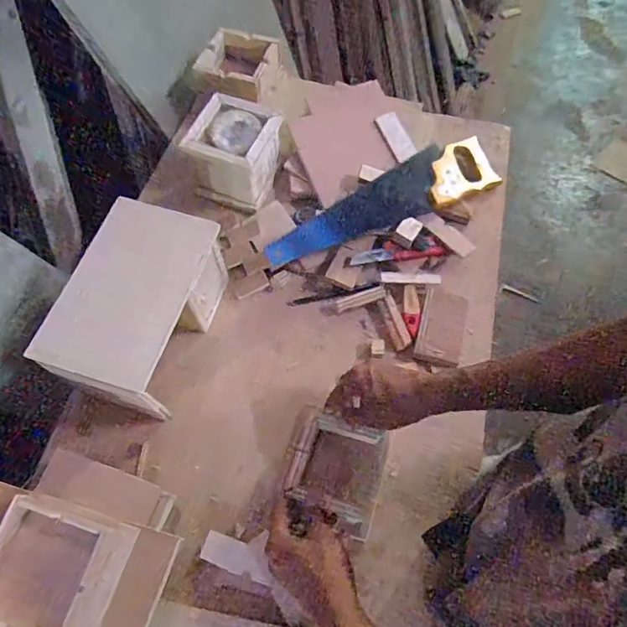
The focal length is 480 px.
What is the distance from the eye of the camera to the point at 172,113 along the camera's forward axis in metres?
0.77

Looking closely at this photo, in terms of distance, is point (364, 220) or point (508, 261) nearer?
point (364, 220)

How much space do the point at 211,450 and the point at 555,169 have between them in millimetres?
1720

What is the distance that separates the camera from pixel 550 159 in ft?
5.89

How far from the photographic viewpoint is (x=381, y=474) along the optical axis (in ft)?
1.89

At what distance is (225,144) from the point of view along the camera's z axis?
0.67m

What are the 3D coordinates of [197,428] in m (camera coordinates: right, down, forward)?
(-0.147, 0.146, 0.604)

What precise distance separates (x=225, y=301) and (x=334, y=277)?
0.511 ft

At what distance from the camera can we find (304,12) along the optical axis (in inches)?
52.13

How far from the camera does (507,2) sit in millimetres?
2280

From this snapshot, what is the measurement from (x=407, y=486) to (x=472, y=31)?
6.600ft

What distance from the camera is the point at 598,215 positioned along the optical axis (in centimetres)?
175.4

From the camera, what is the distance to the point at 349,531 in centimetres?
54.8

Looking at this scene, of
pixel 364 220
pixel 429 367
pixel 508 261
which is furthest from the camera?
pixel 508 261

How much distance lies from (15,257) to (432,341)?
60.5cm

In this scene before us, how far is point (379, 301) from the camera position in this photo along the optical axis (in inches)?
26.07

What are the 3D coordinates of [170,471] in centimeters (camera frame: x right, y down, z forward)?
(-17.2, 19.0, 57.4)

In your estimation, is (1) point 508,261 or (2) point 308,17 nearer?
(2) point 308,17

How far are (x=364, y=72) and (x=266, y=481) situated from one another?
4.597ft

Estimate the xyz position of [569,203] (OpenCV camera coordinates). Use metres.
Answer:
(0.937, -0.403, 1.746)

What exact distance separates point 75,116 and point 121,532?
0.63 m

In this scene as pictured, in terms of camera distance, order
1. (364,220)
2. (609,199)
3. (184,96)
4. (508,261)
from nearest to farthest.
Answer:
(364,220)
(184,96)
(508,261)
(609,199)

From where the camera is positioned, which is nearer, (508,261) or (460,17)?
(508,261)
